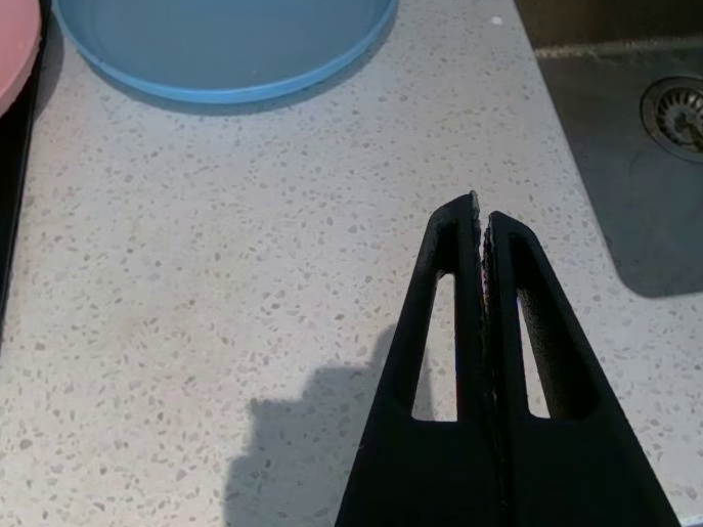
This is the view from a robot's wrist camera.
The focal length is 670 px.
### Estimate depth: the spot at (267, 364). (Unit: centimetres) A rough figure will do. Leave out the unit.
29

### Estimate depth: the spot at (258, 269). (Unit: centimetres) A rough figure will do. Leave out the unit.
31

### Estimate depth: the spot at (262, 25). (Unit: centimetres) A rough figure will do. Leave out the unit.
39

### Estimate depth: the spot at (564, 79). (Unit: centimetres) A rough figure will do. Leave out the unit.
67

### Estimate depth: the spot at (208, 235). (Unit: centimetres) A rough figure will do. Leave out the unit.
32

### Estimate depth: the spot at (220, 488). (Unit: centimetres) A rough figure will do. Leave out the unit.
26

